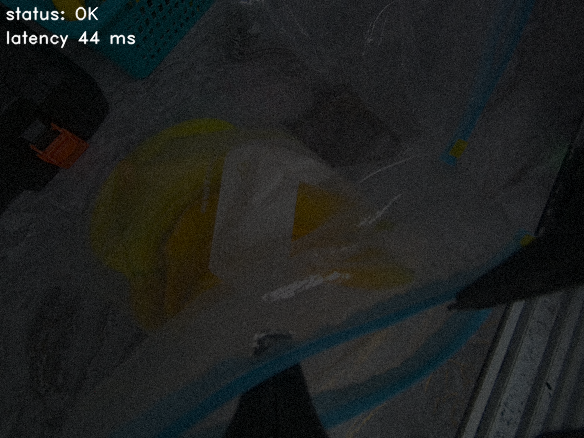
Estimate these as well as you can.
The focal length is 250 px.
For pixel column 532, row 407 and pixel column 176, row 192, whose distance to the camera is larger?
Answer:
Pixel column 532, row 407.
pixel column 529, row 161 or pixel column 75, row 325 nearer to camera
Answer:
Pixel column 75, row 325.
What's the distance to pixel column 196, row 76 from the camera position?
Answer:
Roughly 11.6 inches.
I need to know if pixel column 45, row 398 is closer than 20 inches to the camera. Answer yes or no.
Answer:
Yes.
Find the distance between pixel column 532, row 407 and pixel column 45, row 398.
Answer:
Roughly 18.0 inches.
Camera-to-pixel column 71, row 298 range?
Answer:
Roughly 9.5 inches.
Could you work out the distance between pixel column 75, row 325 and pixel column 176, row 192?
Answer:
Roughly 7.3 inches.
